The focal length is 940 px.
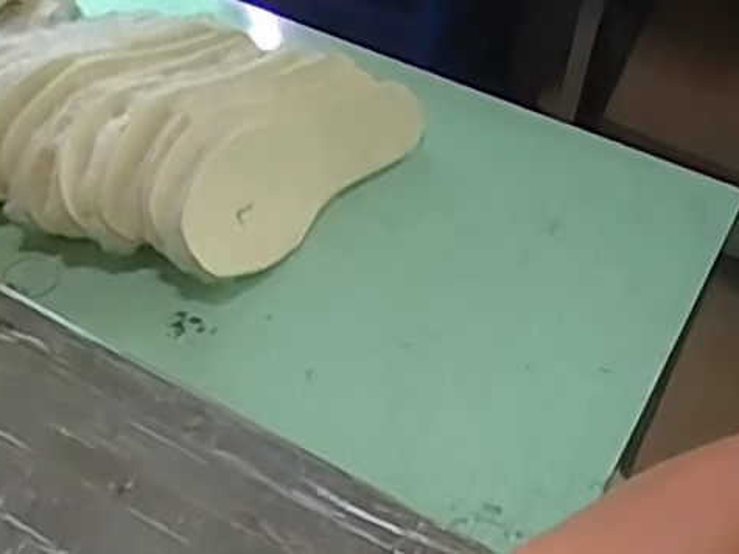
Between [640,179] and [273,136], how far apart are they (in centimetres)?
32.9

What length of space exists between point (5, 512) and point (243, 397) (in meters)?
0.171

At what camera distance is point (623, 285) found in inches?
29.34

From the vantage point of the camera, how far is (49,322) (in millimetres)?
596

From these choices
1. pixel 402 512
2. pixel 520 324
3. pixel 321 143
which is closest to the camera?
pixel 402 512

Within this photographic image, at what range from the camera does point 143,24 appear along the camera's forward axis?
801 millimetres

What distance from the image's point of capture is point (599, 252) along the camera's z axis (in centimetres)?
76.7

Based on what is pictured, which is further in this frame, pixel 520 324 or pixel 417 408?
pixel 520 324

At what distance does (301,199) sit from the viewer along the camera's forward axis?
75.7 centimetres

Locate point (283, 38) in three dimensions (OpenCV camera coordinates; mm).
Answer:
(-92, -256, 1007)

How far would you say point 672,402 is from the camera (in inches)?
71.94

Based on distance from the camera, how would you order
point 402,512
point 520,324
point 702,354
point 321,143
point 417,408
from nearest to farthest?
point 402,512 < point 417,408 < point 520,324 < point 321,143 < point 702,354

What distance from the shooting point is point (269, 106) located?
0.738 m

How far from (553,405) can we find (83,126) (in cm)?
39.4

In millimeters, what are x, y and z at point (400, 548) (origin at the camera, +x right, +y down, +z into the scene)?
(16, 144, 499)

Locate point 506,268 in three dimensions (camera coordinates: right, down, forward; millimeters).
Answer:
(108, -7, 749)

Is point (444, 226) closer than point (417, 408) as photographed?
No

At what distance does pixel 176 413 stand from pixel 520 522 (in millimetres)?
220

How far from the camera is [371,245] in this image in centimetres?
74.1

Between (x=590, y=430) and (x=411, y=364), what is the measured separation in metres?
0.130

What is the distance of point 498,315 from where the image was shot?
0.710m

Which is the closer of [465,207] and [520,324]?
[520,324]

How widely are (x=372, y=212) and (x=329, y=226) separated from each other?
0.141ft
